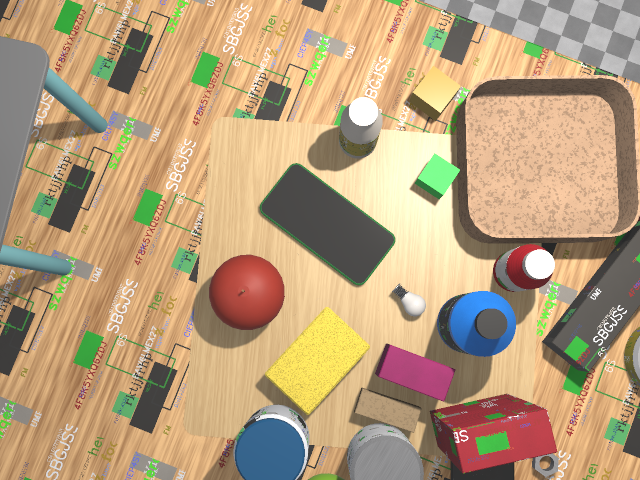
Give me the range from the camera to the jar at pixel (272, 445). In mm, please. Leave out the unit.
812
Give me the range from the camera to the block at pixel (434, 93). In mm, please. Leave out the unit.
934
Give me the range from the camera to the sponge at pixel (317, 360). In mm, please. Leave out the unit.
911
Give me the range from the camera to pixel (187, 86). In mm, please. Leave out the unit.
976
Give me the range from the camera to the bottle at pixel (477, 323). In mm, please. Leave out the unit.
802
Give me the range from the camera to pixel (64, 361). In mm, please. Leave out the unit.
944
